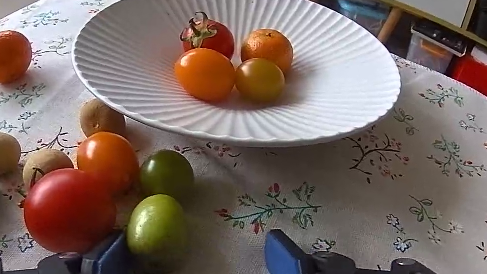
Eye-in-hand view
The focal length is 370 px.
To keep the light green fruit at (158, 232) from colliding with the red tomato at (68, 208), which sideways direction in the image should it not be moved, left or right?
left
Is a leftward sweep from the image centre the one that risks meeting the light green fruit at (158, 232)?
yes
Suppose the picture is drawn on a screen starting at its bottom row. Which shows up first, the dark green tomato at (166, 172) or the light green fruit at (158, 232)?
the light green fruit
If you tore the picture into two strips with a vertical tear separating the red tomato at (68, 208) from the dark green tomato at (166, 172), which strip would the dark green tomato at (166, 172) be on, the left or right strip?
right
With x increasing rightward, is the step dx from the white plate at (346, 96) to the image centre positive?
no
